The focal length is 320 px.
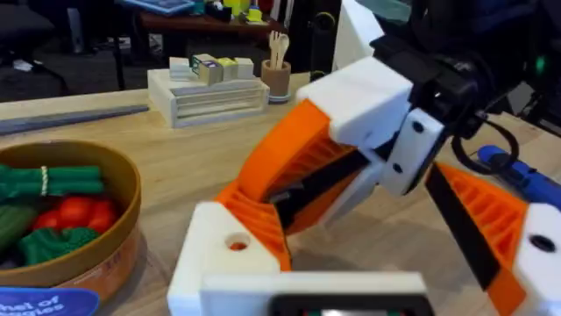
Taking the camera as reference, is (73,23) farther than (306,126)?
Yes

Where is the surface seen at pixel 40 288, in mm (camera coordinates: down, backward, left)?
(80, -200, 149)

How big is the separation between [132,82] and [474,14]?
2527 mm

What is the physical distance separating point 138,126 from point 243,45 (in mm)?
2553

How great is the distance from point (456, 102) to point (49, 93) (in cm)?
257.7

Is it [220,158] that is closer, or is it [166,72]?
[220,158]

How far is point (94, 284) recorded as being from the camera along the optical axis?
23.0 cm

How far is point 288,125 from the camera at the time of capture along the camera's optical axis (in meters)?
0.156

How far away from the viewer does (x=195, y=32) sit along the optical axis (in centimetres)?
139.5

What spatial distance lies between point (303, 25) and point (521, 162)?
2.006 meters

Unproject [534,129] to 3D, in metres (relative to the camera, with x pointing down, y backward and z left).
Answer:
(-0.079, -0.798, -0.641)

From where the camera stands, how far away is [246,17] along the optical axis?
1.560 metres

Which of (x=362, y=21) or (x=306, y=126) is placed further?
(x=362, y=21)

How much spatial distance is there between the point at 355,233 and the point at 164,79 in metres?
0.382

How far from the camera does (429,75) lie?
16.8 cm

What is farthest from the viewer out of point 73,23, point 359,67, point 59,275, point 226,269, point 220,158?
point 73,23

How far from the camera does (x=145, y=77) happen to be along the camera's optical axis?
2.457m

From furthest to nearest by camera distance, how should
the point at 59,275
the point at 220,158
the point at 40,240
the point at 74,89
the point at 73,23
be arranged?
the point at 73,23 > the point at 74,89 > the point at 220,158 > the point at 40,240 > the point at 59,275

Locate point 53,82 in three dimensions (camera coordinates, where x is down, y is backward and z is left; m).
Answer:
(-0.550, -2.246, 1.578)

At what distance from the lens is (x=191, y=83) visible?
527 millimetres

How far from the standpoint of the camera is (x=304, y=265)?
34.2cm

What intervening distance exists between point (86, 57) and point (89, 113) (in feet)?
8.934

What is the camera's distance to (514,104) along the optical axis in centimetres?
217.3
